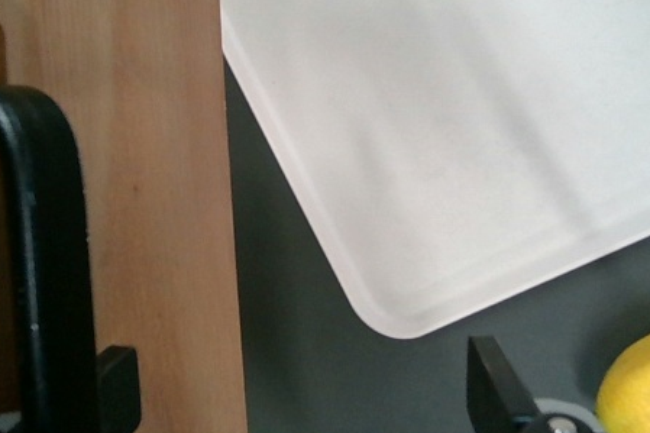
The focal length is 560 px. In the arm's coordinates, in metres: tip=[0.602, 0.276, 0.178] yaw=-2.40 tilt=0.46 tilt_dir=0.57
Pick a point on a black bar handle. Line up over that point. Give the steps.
Black bar handle: at (52, 268)
Where the gripper would land: (464, 226)
Offset right in the image ≈ -0.012 m
Offset up in the image ≈ 0.036 m (measured in the arm's xy plane; from this camera angle, the point appears below the landing spot)
Image right, in the arm's axes = (cos(yaw), sin(yaw)) = (cos(-2.40), sin(-2.40)) = (-0.737, -0.675)
Image up, in the arm's axes = (-sin(yaw), cos(yaw)) = (0.675, -0.737)
Move = offset right * image right + offset up * image up = -0.012 * (-0.737, -0.675) + 0.036 * (0.675, -0.737) = (0.033, -0.018) m
New position = tip + move = (0.602, 0.276) + (0.033, -0.018) = (0.635, 0.258) m
Length of the move = sqrt(0.033^2 + (-0.018)^2) = 0.038 m
Already lined up (within 0.02 m)? 0.038 >= 0.02, so no
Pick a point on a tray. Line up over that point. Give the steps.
Tray: at (484, 52)
Where the gripper would land: (464, 226)
Offset right in the image ≈ 0.012 m
Offset up in the image ≈ 0.100 m
Image right, in the arm's axes = (cos(yaw), sin(yaw)) = (cos(-2.40), sin(-2.40)) = (-0.737, -0.675)
Image up, in the arm's axes = (-sin(yaw), cos(yaw)) = (0.675, -0.737)
Move = offset right * image right + offset up * image up = 0.012 * (-0.737, -0.675) + 0.100 * (0.675, -0.737) = (0.059, -0.082) m
New position = tip + move = (0.602, 0.276) + (0.059, -0.082) = (0.661, 0.194) m
Length of the move = sqrt(0.059^2 + (-0.082)^2) = 0.101 m
Already lined up (within 0.02 m)? 0.101 >= 0.02, so no
